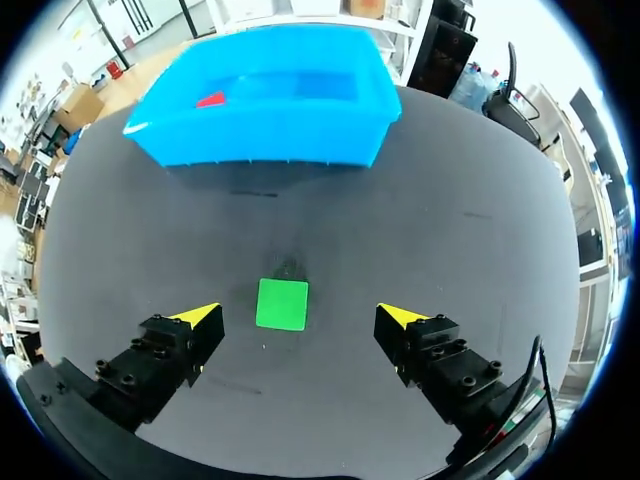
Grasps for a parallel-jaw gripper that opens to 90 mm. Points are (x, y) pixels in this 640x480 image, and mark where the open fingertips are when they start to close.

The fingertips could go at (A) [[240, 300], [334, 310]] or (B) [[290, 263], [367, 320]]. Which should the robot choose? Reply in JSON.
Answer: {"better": "A", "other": "slips"}

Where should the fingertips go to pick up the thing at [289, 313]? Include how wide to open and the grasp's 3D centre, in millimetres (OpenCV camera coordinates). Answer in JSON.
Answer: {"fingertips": [[250, 299], [323, 304]], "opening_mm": 50, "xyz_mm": [-14, 47, 136]}

